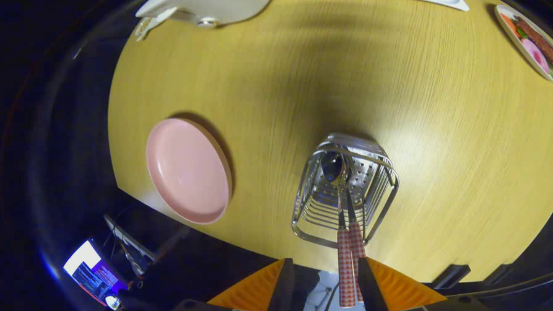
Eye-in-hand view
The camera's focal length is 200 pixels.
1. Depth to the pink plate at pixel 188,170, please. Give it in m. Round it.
Looks like 0.34 metres.
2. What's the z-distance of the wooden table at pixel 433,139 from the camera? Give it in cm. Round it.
18 centimetres or so.
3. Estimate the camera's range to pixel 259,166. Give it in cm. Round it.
About 29 centimetres from the camera.
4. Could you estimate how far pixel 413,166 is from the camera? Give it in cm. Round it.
Estimated at 20 centimetres.
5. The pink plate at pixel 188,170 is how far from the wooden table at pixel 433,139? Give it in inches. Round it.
My estimate is 15 inches.
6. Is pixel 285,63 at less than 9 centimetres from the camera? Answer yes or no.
no
